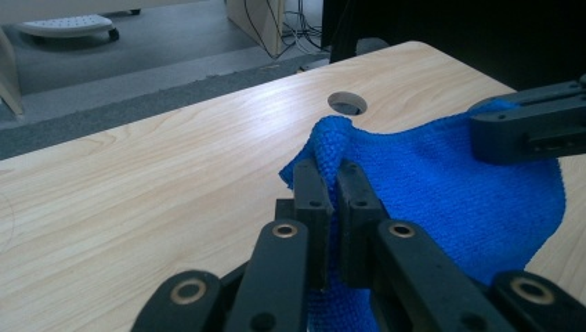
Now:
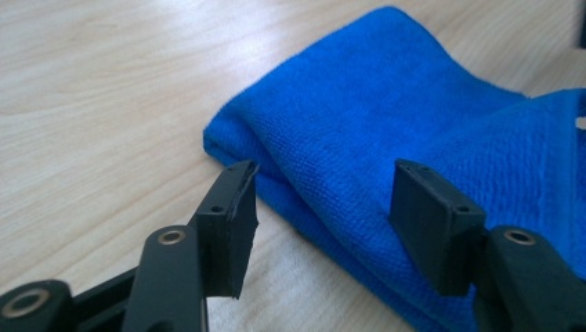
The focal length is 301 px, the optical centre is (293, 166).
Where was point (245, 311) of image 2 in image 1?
out of view
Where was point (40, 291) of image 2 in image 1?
on the gripper
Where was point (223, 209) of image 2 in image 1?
on the gripper
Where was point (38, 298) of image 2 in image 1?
on the gripper
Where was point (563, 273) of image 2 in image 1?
on the gripper
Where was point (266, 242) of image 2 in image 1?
out of view
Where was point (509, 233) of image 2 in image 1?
on the gripper
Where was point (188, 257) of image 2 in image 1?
on the gripper
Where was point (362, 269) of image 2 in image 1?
out of view
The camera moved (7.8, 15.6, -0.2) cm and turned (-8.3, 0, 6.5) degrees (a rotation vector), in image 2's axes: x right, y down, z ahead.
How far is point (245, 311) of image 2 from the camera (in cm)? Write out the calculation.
Same point in image 1: out of view, so can't triangulate
Depth ≈ 11.5 cm
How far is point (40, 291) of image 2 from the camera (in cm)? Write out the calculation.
Same point in image 1: it moves with the camera, so can't triangulate
Depth ≈ 5.5 cm
